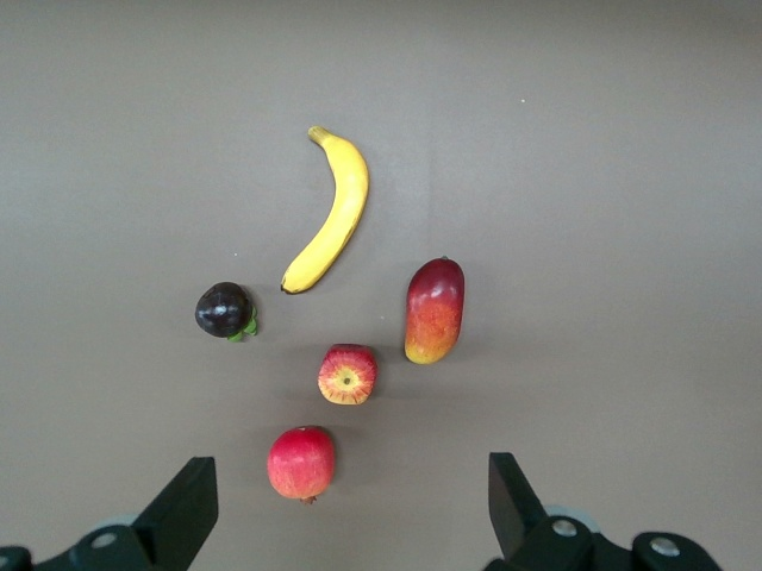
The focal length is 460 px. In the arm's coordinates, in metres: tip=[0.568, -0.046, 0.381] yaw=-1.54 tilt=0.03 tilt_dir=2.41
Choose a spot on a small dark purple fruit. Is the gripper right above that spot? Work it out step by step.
Small dark purple fruit: at (226, 312)
Going straight down, the gripper lands at: (383, 306)
Offset right in the picture ~ -0.169 m
Offset up in the picture ~ 0.004 m
Picture right, in the arm's axes = (cos(yaw), sin(yaw)) = (cos(-1.54), sin(-1.54)) = (0.031, -1.000)
Picture up, in the arm's axes = (-sin(yaw), cos(yaw)) = (1.000, 0.031)
Move = offset right * picture right + offset up * picture up = -0.169 * (0.031, -1.000) + 0.004 * (1.000, 0.031) = (-0.001, 0.169) m
New position = tip + move = (0.568, -0.046) + (-0.001, 0.169) = (0.567, 0.123) m
Length of the move = sqrt((-0.001)**2 + 0.169**2) = 0.169 m
Lined up (within 0.02 m)? 0.169 >= 0.02, so no
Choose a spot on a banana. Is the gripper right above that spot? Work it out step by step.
Banana: at (322, 252)
Going straight down, the gripper lands at: (383, 306)
Offset right in the picture ~ -0.066 m
Offset up in the picture ~ 0.066 m
Picture right, in the arm's axes = (cos(yaw), sin(yaw)) = (cos(-1.54), sin(-1.54)) = (0.031, -1.000)
Picture up, in the arm's axes = (-sin(yaw), cos(yaw)) = (1.000, 0.031)
Move = offset right * picture right + offset up * picture up = -0.066 * (0.031, -1.000) + 0.066 * (1.000, 0.031) = (0.064, 0.068) m
New position = tip + move = (0.568, -0.046) + (0.064, 0.068) = (0.632, 0.022) m
Length of the move = sqrt(0.064**2 + 0.068**2) = 0.093 m
Lined up (within 0.02 m)? 0.093 >= 0.02, so no
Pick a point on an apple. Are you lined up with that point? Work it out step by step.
Apple: at (348, 374)
Going straight down, the gripper lands at: (383, 306)
Offset right in the picture ~ -0.038 m
Offset up in the picture ~ -0.063 m
Picture right, in the arm's axes = (cos(yaw), sin(yaw)) = (cos(-1.54), sin(-1.54)) = (0.031, -1.000)
Picture up, in the arm's axes = (-sin(yaw), cos(yaw)) = (1.000, 0.031)
Move = offset right * picture right + offset up * picture up = -0.038 * (0.031, -1.000) + (-0.063) * (1.000, 0.031) = (-0.064, 0.036) m
New position = tip + move = (0.568, -0.046) + (-0.064, 0.036) = (0.504, -0.010) m
Length of the move = sqrt((-0.064)**2 + 0.036**2) = 0.073 m
Lined up (within 0.02 m)? 0.073 >= 0.02, so no
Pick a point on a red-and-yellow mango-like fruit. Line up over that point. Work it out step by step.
Red-and-yellow mango-like fruit: at (437, 284)
Going straight down, the gripper lands at: (383, 306)
Offset right in the picture ~ 0.059 m
Offset up in the picture ~ 0.031 m
Picture right, in the arm's axes = (cos(yaw), sin(yaw)) = (cos(-1.54), sin(-1.54)) = (0.031, -1.000)
Picture up, in the arm's axes = (-sin(yaw), cos(yaw)) = (1.000, 0.031)
Move = offset right * picture right + offset up * picture up = 0.059 * (0.031, -1.000) + 0.031 * (1.000, 0.031) = (0.033, -0.058) m
New position = tip + move = (0.568, -0.046) + (0.033, -0.058) = (0.601, -0.104) m
Length of the move = sqrt(0.033**2 + (-0.058)**2) = 0.067 m
Lined up before moving (within 0.02 m)? 0.067 >= 0.02, so no
